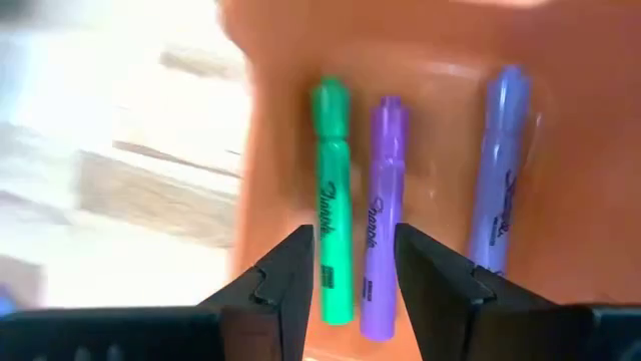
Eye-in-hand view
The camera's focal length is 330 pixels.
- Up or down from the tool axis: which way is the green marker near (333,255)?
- Down.
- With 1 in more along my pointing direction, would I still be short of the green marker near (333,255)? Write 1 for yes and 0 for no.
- 1
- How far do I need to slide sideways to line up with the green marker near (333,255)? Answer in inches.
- 0.3 in to the left.
